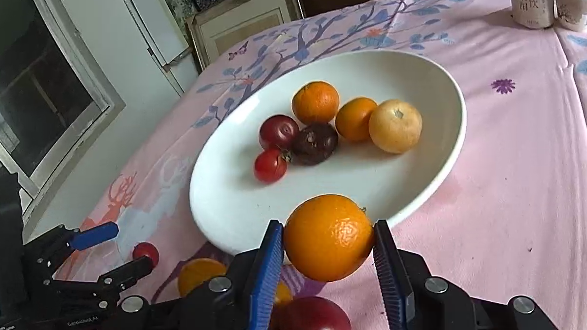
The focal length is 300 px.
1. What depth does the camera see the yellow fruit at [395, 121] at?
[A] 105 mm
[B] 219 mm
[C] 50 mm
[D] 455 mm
[B] 219 mm
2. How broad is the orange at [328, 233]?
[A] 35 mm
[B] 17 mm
[A] 35 mm
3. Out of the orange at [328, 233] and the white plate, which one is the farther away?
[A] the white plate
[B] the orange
[A] the white plate
